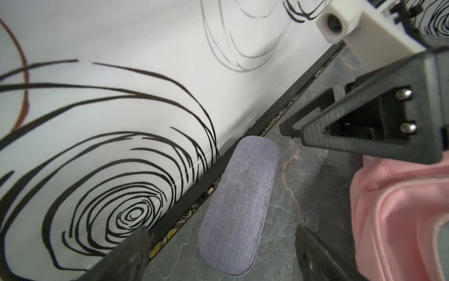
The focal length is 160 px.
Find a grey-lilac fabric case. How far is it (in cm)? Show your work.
Location: (231, 228)
Opposite edges: (211, 197), (267, 211)
Size in pixels = √((267 − 211)² + (211 − 197)²) = 58 px
Physical size ≈ 6.3 cm
Depth = focal length × physical size ÷ size in pixels = 160 × 6.3 ÷ 58 = 17.4 cm
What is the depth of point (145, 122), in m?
0.17
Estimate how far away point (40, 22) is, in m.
0.09
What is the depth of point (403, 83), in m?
0.10
